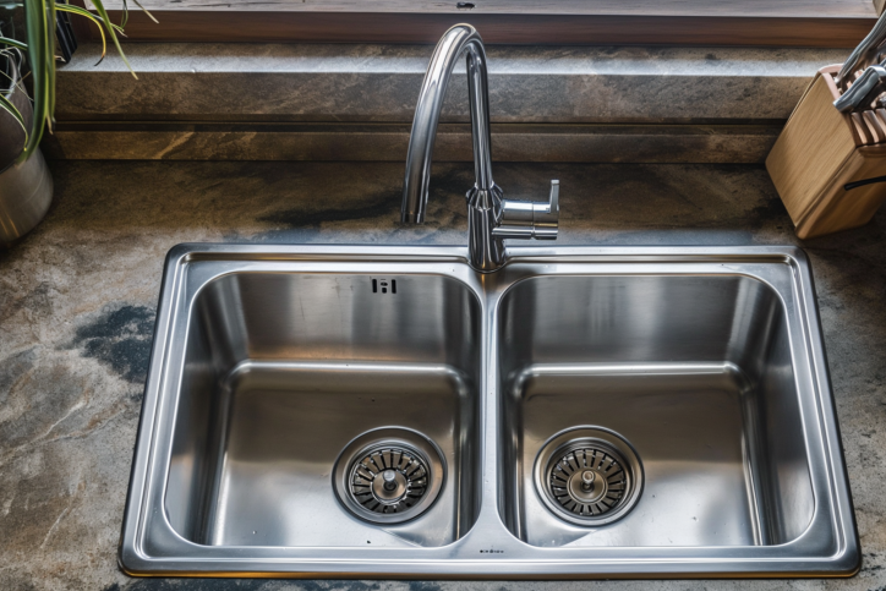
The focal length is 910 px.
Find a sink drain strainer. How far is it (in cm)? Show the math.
Location: (388, 475)
Edge pixels: (335, 486), (443, 465)
Size in the image = √((443 - 335)² + (486 - 465)²) = 110 px
Actual size ≈ 12.5 cm
Depth = focal length × actual size / size in the image = 910 × 12.5 / 110 = 103.4 cm
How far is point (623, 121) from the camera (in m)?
1.105
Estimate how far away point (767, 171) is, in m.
1.118
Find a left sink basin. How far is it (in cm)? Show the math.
Location: (320, 405)
Edge pixels: (154, 410), (477, 400)
Size in the image = √((477 - 154)² + (410 - 400)²) = 323 px
Actual size ≈ 37.3 cm
Depth = focal length × actual size / size in the image = 910 × 37.3 / 323 = 105.1 cm
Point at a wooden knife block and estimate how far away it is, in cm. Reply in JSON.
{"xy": [845, 158], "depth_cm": 94.9}
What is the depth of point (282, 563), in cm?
82.2
